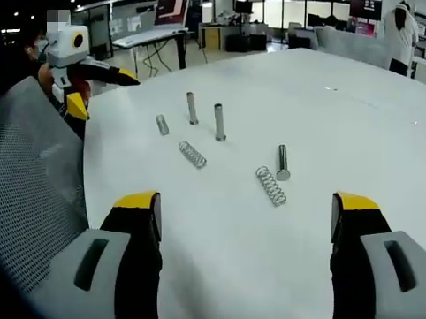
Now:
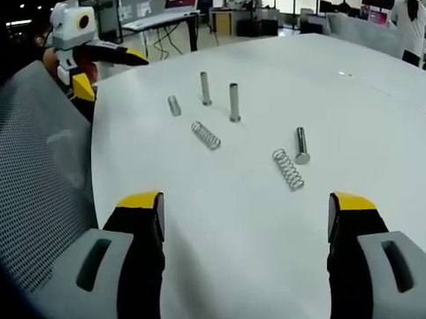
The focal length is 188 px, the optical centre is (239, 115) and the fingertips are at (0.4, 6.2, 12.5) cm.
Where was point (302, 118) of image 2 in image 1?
[286, 135]
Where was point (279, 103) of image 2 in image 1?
[264, 121]
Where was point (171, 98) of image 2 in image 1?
[160, 117]
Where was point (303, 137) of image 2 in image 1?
[285, 154]
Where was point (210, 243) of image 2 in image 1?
[199, 256]
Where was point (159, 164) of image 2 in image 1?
[148, 182]
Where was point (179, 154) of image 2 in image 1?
[167, 172]
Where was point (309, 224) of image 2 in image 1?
[294, 236]
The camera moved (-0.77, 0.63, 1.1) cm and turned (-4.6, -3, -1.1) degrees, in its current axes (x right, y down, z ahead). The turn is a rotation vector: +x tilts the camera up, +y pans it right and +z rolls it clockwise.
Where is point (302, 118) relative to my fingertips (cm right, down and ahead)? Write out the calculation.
Match in image 1: (286, 135)
Lens distortion: small
Corrected for the turn = (286, 135) rotated by (4.6, 3, 1.1) degrees = (296, 121)
Parallax in x = 296 - 302 = -6 px, too small to triangulate
Depth ~ 28.9 cm
Right of the camera ~ 10.1 cm
Down from the camera ~ 0.5 cm
From the fingertips = (right, down, depth) - fingertips = (10.1, 0.5, 28.9) - (0.4, 6.2, 12.5) = (9.7, -5.7, 16.4) cm
Would closing now pinch that exact spot? no
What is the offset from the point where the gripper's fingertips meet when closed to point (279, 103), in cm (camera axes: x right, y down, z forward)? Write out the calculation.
Match in image 1: (264, 121)
Lens distortion: small
Corrected for the turn = (264, 121) rotated by (4.6, 3, 1.1) degrees = (274, 106)
Parallax in x = 274 - 279 = -5 px, too small to triangulate
Depth ~ 33.1 cm
Right of the camera ~ 7.2 cm
Down from the camera ~ -2.2 cm
From the fingertips = (right, down, depth) - fingertips = (7.2, -2.2, 33.1) - (0.4, 6.2, 12.5) = (6.8, -8.4, 20.6) cm
Would closing now pinch that exact spot? no
